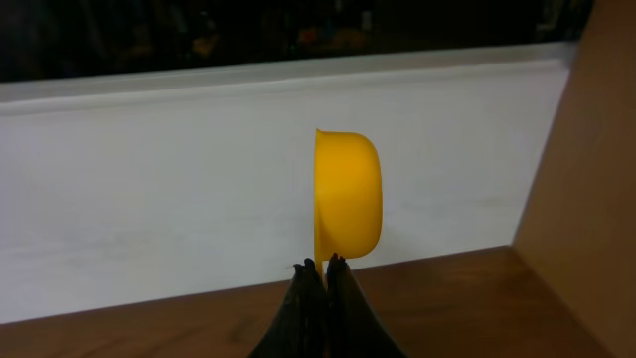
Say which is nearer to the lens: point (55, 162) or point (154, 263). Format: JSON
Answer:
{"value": "point (55, 162)"}
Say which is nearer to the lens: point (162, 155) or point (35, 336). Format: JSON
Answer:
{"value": "point (162, 155)"}
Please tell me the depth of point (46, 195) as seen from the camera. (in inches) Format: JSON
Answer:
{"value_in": 16.9}
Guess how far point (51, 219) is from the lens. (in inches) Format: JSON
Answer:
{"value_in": 17.7}
